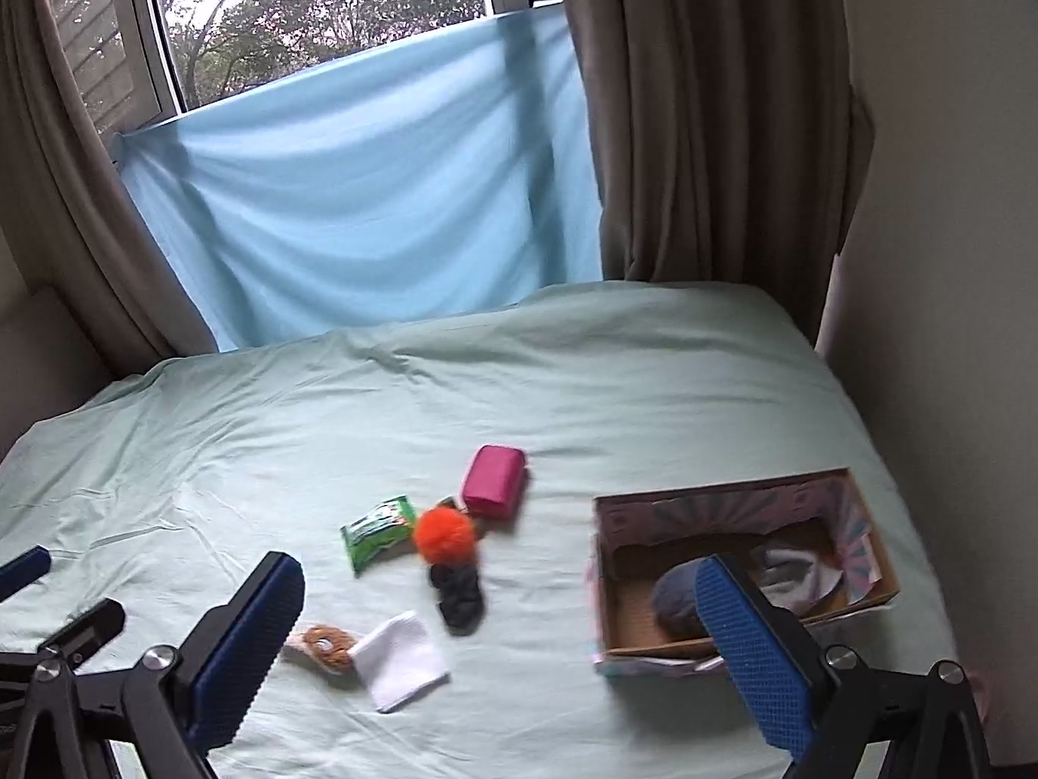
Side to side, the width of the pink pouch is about 7.6 centimeters.
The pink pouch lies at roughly 59.6 centimeters from the camera.
